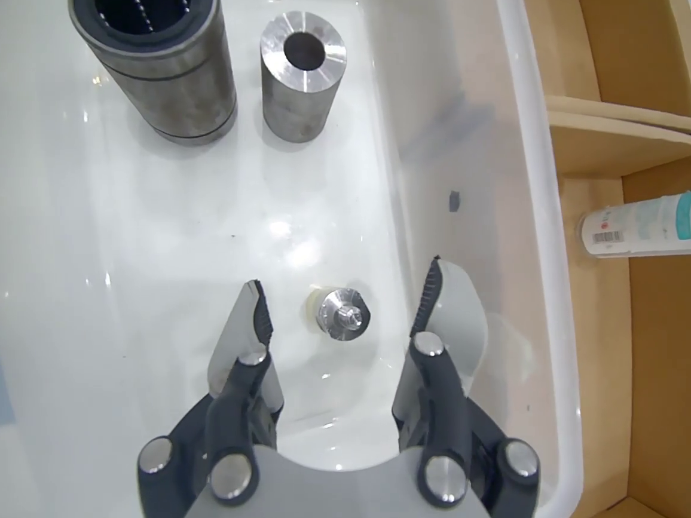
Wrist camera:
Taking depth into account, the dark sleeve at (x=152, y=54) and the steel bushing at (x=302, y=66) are 66 mm apart.
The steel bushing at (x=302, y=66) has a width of 36 mm.
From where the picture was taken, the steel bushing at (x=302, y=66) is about 134 mm away.
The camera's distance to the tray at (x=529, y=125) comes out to 96 mm.
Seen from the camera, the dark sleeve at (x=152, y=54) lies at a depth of 92 mm.
